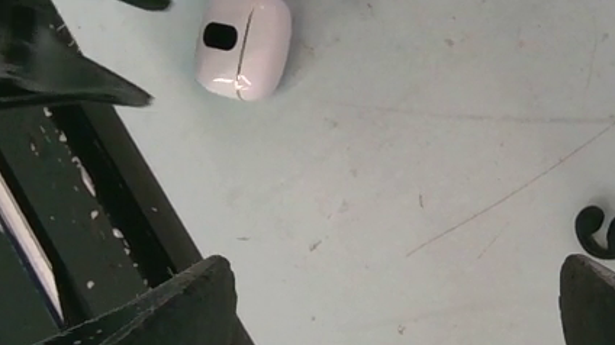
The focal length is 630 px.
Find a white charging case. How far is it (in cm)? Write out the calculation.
Pixel: (248, 21)
Edges: (200, 32), (287, 54)
Size in the image = sqrt((287 - 200)^2 + (54 - 32)^2) = 90 px
Real size ≈ 4.3 cm
Depth = focal length * real size / size in the image = 630 * 4.3 / 90 = 30.1 cm
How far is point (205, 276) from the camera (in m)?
0.129
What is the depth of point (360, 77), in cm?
30.4
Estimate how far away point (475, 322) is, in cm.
29.4
